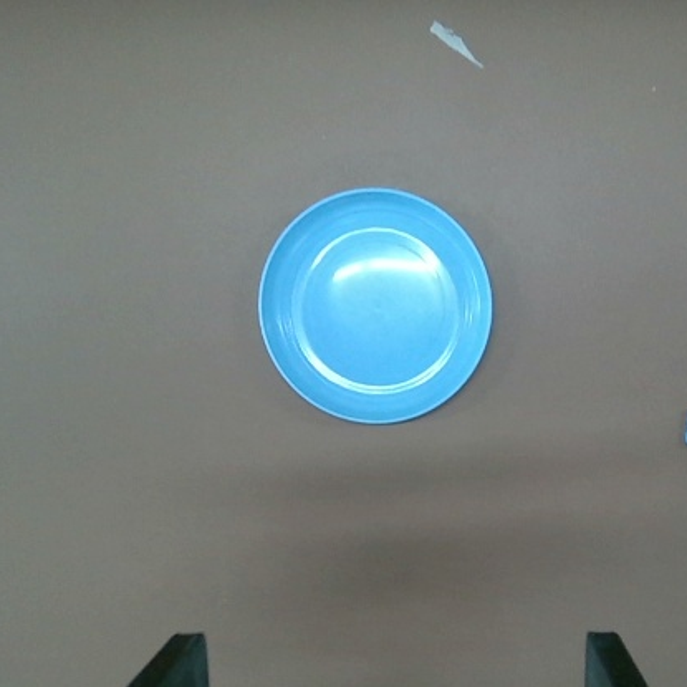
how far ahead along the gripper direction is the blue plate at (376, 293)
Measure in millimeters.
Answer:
406 mm
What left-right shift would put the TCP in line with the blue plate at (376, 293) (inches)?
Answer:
1.7 in left
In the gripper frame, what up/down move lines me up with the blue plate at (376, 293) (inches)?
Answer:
4.9 in up
